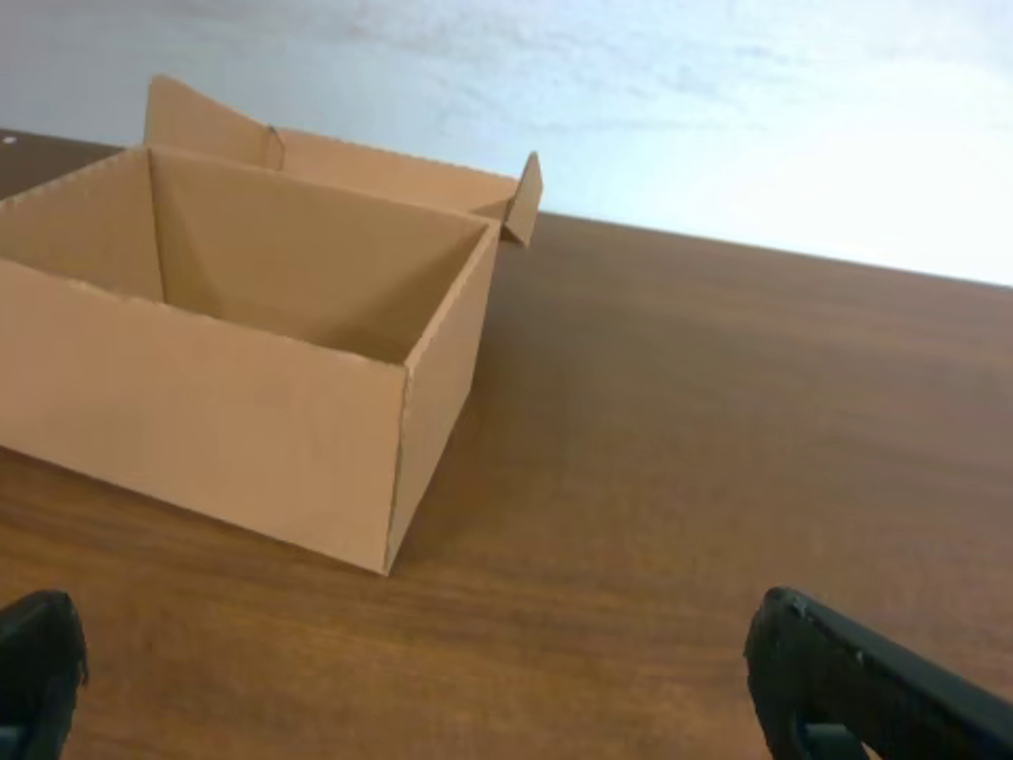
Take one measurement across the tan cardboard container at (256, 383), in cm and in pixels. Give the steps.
Actual size: about 16.4 cm
Opposite edges: (139, 490), (247, 168)
Size in the image = sqrt((247 - 139)^2 + (490 - 168)^2) = 340 px
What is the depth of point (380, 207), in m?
0.33
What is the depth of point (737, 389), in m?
0.40
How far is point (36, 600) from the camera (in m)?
0.09
